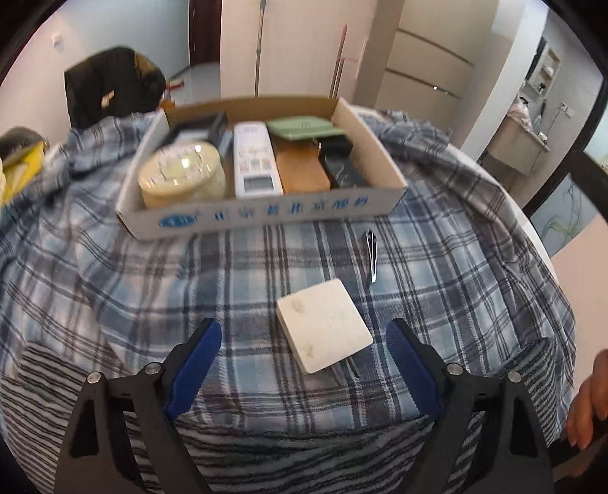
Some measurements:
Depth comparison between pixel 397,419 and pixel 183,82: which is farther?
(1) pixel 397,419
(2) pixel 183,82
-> 2
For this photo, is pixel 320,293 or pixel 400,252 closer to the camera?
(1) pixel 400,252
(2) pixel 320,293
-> 2
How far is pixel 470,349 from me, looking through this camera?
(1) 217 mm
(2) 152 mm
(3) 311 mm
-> 2
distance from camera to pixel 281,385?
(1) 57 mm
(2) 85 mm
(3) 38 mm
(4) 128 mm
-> 4
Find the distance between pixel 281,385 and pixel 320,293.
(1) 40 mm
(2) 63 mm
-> 2
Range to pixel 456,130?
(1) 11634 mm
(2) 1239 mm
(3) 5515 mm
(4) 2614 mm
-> 2
